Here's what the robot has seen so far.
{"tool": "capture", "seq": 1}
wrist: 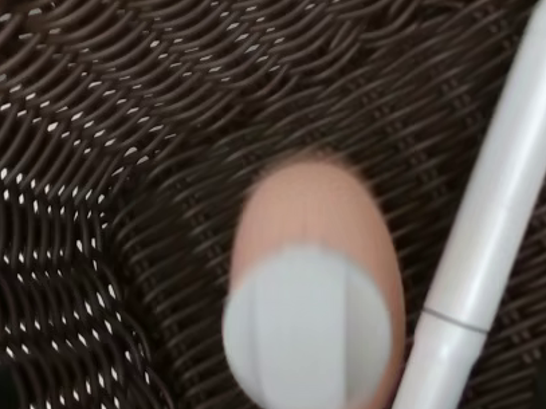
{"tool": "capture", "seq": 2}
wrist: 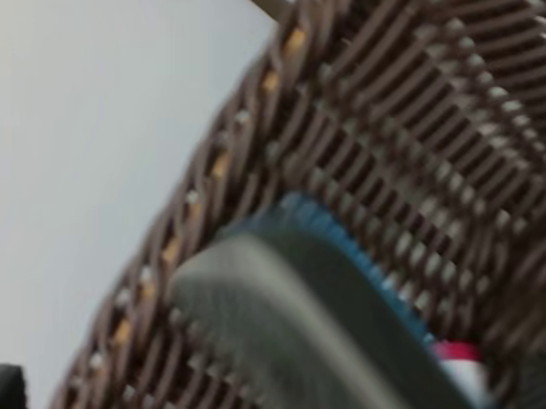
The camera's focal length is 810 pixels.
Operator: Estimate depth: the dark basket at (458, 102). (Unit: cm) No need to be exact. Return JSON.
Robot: {"answer_cm": 21}
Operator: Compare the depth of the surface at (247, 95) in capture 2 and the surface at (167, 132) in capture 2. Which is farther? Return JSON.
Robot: {"answer": "surface at (167, 132) in capture 2"}
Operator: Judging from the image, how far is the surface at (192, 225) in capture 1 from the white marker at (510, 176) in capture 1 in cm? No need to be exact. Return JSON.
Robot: {"answer_cm": 10}
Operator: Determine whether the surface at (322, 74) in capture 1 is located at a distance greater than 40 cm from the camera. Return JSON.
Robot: {"answer": false}
